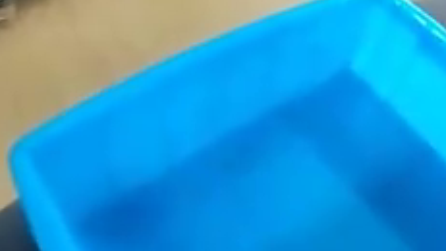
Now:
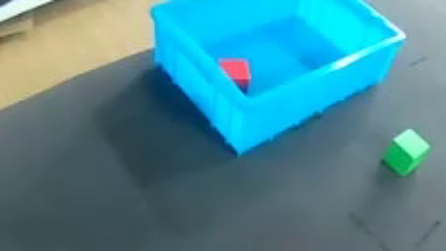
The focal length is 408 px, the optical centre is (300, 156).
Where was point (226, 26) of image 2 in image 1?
[213, 125]
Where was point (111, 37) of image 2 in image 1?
[102, 22]
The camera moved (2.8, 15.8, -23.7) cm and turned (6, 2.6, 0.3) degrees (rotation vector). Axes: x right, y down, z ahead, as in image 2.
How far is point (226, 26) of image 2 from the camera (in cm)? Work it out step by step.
Match in image 1: (213, 125)
Lens distortion: too large to triangulate
Depth by eye ≈ 45.2 cm
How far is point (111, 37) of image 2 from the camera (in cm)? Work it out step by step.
Match in image 1: (102, 22)
Lens distortion: too large to triangulate
Depth by eye ≈ 149.0 cm
